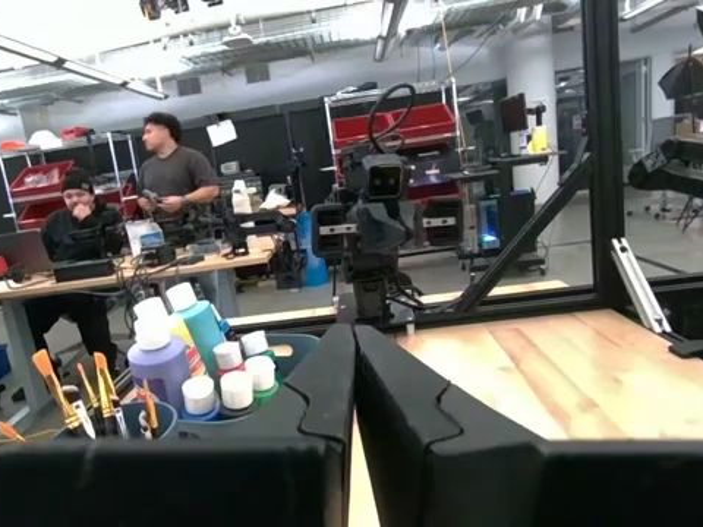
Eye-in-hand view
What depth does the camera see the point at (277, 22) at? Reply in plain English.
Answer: Close to 14.2 feet.
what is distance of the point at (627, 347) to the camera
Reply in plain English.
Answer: Around 2.0 feet.
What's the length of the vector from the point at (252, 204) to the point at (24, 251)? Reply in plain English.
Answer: The distance is about 4.3 feet.
